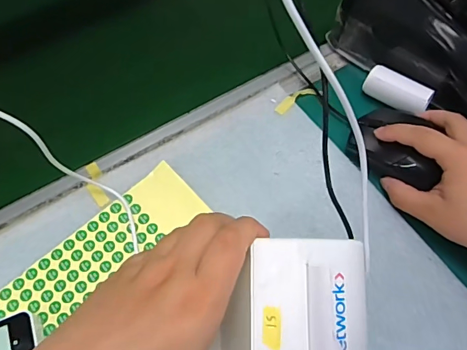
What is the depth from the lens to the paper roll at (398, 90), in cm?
40.3
